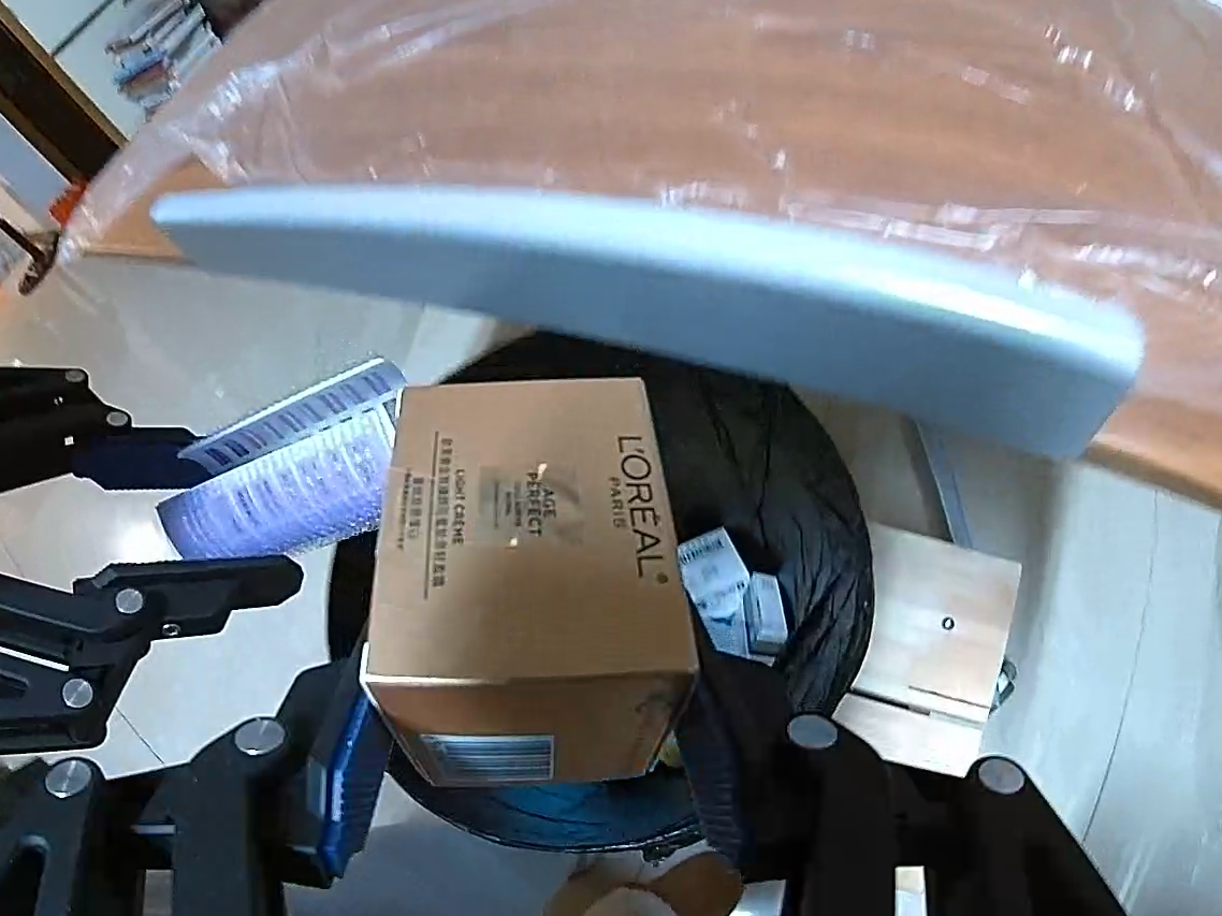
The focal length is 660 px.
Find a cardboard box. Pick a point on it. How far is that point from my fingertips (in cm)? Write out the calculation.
Where the fingertips would meet: pixel (540, 634), depth ≈ 12.9 cm
Cardboard box: pixel (528, 648), depth ≈ 8.3 cm
Forward = object depth - fingertip depth = 8.3 - 12.9 = -4.6 cm
Right of the fingertips ≈ -0.2 cm
Down from the fingertips ≈ -1.1 cm
Total distance = √(forward² + right² + down²) = √((-4.6)² + (-0.2)² + (-1.1)²) = 4.7 cm
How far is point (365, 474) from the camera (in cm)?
14.8
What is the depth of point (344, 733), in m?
0.079
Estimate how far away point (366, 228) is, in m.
0.157
